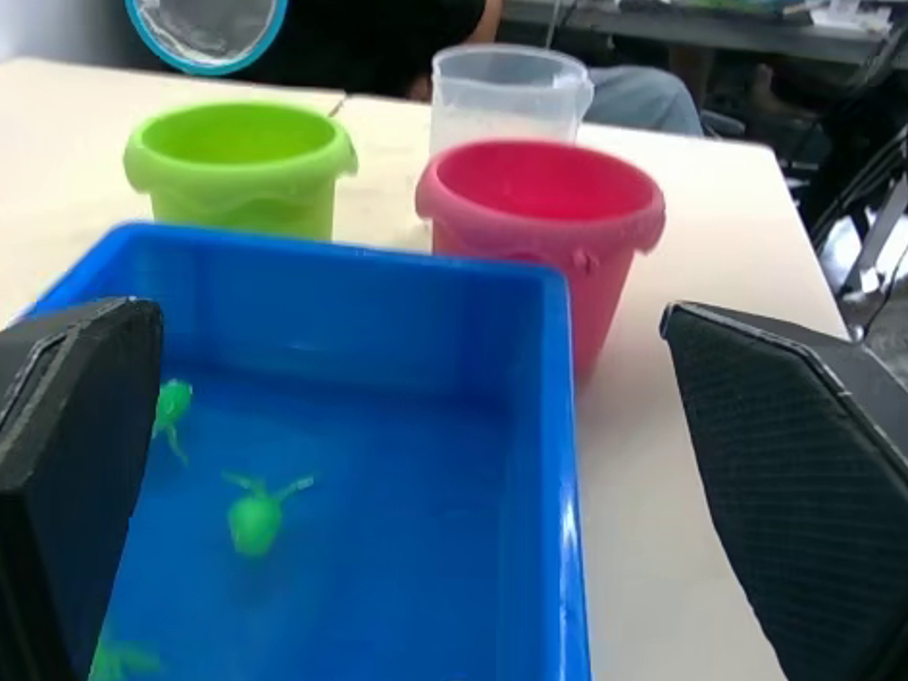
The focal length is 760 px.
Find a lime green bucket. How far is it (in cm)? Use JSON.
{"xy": [185, 170], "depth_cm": 33.7}
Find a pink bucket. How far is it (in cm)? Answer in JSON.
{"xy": [608, 224], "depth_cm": 30.7}
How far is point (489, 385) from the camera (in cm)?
31.2
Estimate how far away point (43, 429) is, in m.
0.061
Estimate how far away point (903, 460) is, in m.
0.060
